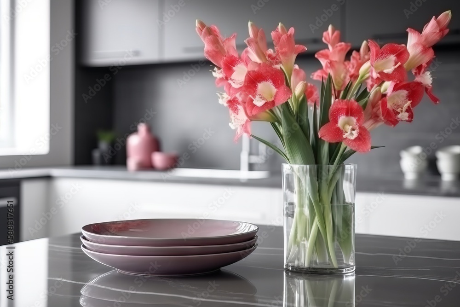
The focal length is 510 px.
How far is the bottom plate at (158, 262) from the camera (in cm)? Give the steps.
Edge pixels: (81, 249), (255, 249)
Real size ~ 28.5 cm
Size in the image = 255 - 81 = 174 px
Depth = focal length * real size / size in the image = 510 * 28.5 / 174 = 83.5 cm
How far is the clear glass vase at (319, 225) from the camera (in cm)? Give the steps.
Edge pixels: (319, 165), (319, 273)
Real size ~ 17.9 cm
Size in the image = 273 - 165 = 108 px
Depth = focal length * real size / size in the image = 510 * 17.9 / 108 = 84.5 cm
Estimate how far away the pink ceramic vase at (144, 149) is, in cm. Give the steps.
Edge pixels: (142, 122), (142, 169)
Real size ~ 31.1 cm
Size in the image = 169 - 122 = 47 px
Depth = focal length * real size / size in the image = 510 * 31.1 / 47 = 337.5 cm
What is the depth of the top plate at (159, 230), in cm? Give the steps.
Edge pixels: (82, 232), (257, 232)
Real size ~ 34.3 cm
Size in the image = 257 - 82 = 175 px
Depth = focal length * real size / size in the image = 510 * 34.3 / 175 = 100.0 cm
